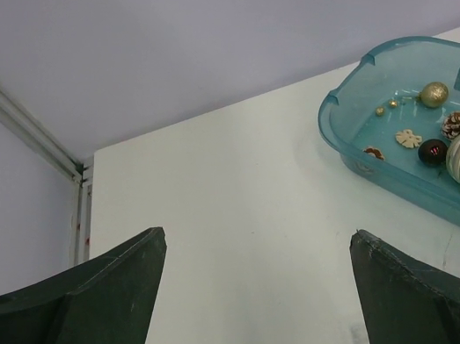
If you push the dark ball sideways from its right side, as seen from the camera, does it move away from the gripper or toward the gripper?
=> Toward the gripper
Suppose I mirror this picture across its vertical axis. Would the dark ball then appear on the right or left?
=> Left
